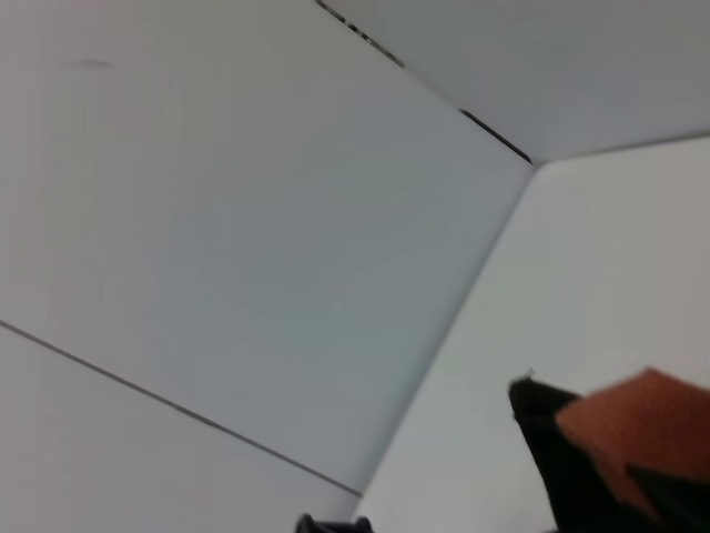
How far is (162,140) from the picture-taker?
0.621 metres

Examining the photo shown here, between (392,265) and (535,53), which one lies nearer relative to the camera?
(535,53)

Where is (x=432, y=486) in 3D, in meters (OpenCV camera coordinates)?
(0.061, 0.193, 0.596)

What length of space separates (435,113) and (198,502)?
0.460 meters

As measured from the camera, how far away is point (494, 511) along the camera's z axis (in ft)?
1.674

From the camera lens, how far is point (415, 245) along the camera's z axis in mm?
712

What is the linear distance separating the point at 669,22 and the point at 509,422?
1.026 feet

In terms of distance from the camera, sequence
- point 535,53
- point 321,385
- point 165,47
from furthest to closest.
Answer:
point 321,385 > point 165,47 > point 535,53

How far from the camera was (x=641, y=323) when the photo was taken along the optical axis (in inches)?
18.85

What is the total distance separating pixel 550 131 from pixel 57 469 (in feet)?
1.831

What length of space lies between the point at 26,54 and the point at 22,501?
391 mm

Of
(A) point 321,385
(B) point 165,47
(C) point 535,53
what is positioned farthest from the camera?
(A) point 321,385

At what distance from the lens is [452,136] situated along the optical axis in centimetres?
71.6

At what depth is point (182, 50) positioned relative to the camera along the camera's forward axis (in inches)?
24.47

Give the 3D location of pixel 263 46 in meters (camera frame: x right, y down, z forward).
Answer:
(-0.095, -0.213, 0.646)

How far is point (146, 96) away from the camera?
0.614 m

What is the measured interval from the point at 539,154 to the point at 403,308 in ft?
0.718

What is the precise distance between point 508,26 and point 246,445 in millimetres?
455

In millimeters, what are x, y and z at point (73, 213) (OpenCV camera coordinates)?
(-256, -48, 602)

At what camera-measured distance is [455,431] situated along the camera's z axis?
60.7 centimetres

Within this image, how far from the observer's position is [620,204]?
0.573 meters

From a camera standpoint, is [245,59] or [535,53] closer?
[535,53]

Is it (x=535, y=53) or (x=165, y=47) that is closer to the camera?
(x=535, y=53)
